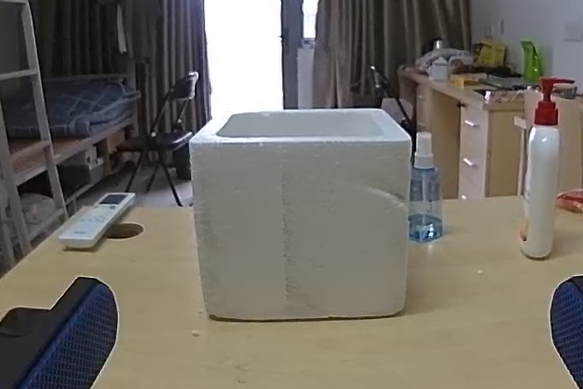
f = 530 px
1. So in this shot, is the white foam box near (299, 213) right or left of the white pump bottle?
a. right b. left
b
2. To get the white remote over to the white foam box near (299, 213), would it have to move closer to the camera or farther from the camera?
a. closer b. farther
a
3. Compared with the white pump bottle, which side is the white remote on in the image, left or right?
a. left b. right
a
4. Quick one: the white foam box near (299, 213) narrower than 14 cm?
a. Yes b. No
b
